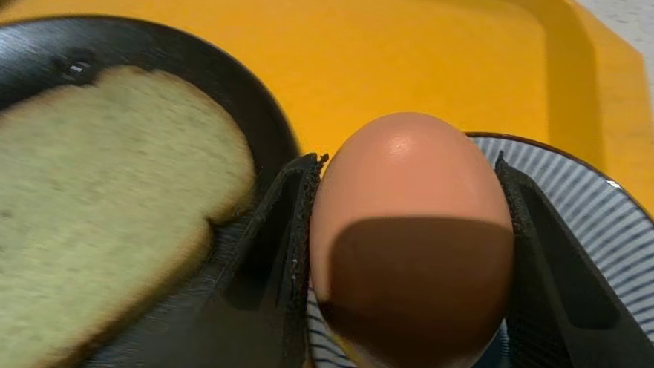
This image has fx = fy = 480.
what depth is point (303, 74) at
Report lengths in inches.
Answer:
10 in
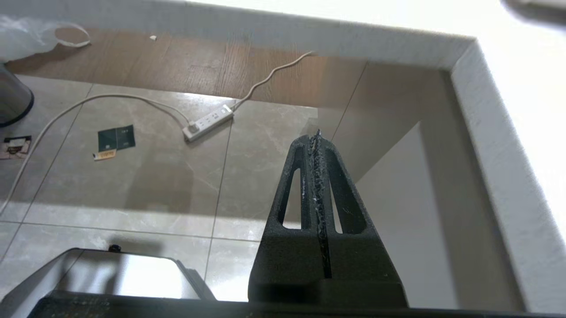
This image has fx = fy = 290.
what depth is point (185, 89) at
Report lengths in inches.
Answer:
50 in
